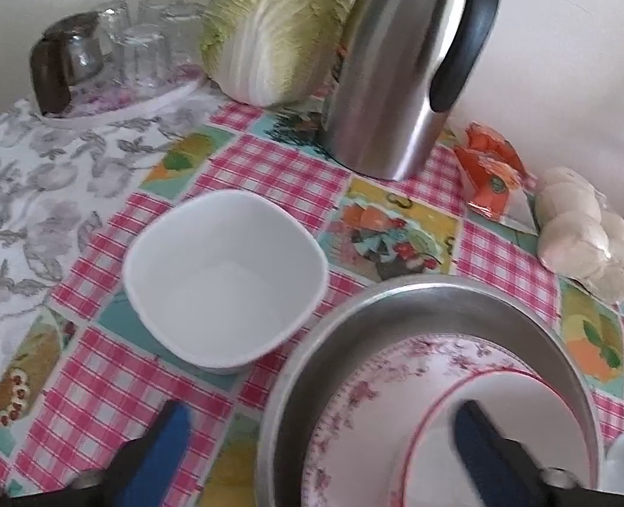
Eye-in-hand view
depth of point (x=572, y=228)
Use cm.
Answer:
29.7 centimetres
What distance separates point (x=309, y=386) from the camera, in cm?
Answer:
18.0 centimetres
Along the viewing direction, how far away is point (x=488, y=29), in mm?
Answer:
196 millimetres
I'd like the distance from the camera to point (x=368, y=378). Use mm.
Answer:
188 millimetres
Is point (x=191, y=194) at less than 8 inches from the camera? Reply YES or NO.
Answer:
NO
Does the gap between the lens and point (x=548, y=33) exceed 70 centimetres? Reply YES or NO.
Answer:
NO
